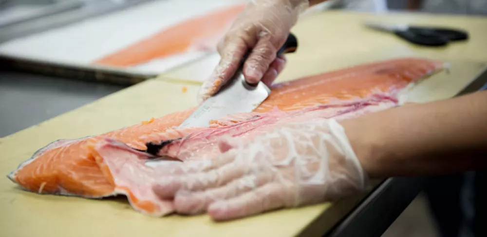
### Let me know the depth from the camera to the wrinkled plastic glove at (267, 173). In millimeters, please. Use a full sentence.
The camera's distance to the wrinkled plastic glove at (267, 173) comes out to 722 mm.

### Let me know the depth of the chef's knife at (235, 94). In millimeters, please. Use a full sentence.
The camera's distance to the chef's knife at (235, 94) comes out to 921 mm.

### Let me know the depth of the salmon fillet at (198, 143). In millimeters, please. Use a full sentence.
The camera's distance to the salmon fillet at (198, 143) comes out to 781 mm.

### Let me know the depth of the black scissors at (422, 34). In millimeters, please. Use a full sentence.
The camera's distance to the black scissors at (422, 34) comes out to 1280 mm.

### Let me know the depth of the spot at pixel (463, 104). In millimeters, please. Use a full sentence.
The camera's distance to the spot at pixel (463, 104) comes out to 742 mm.

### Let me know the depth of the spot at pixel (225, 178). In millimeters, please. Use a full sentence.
The camera's distance to the spot at pixel (225, 178) comes out to 716 mm.

